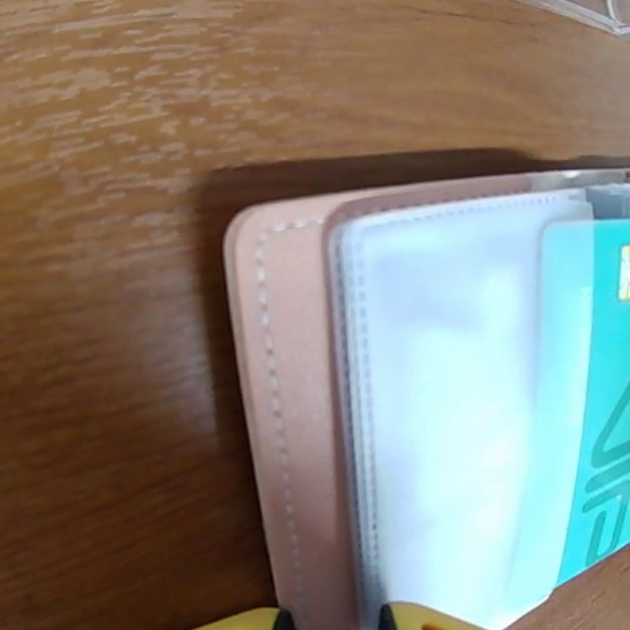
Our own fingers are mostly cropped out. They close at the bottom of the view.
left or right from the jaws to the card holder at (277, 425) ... left
